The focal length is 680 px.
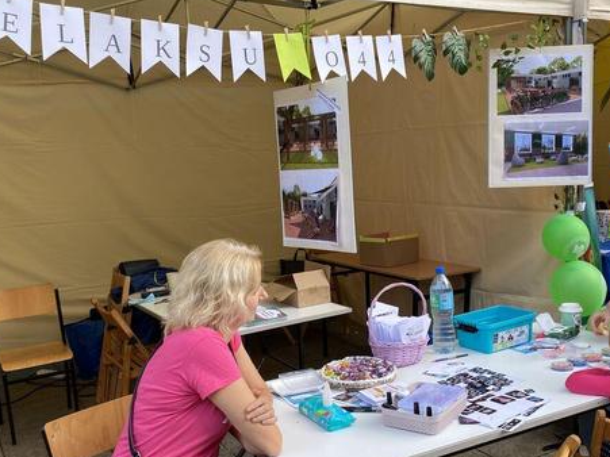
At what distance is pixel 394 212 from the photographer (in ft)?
16.3

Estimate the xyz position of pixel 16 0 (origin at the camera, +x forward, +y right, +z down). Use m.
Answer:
(2.19, -0.91, -0.72)

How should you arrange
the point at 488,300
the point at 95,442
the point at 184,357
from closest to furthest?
the point at 184,357 → the point at 95,442 → the point at 488,300

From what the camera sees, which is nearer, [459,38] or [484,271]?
[459,38]

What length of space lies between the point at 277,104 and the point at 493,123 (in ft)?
3.86

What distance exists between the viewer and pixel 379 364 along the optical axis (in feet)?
7.63

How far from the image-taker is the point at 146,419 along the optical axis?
173 cm

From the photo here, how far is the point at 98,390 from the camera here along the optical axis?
13.5ft

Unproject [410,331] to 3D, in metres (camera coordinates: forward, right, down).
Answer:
(2.41, 0.38, 0.37)

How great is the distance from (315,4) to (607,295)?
227 centimetres

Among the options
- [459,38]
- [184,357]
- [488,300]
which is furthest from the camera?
[488,300]

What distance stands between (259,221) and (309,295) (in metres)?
1.90

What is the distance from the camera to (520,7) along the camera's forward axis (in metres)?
3.03

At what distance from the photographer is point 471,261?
4.23m

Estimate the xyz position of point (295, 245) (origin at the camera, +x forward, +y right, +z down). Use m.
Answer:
(3.79, -0.05, 0.09)

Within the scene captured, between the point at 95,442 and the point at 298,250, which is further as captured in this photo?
the point at 298,250

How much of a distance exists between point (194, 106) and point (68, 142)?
97cm

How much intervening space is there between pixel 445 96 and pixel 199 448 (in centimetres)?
307

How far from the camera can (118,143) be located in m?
5.04

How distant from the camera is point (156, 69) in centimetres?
506

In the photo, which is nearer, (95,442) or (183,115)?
(95,442)

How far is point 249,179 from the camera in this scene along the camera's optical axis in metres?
5.55

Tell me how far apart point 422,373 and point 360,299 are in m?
2.97
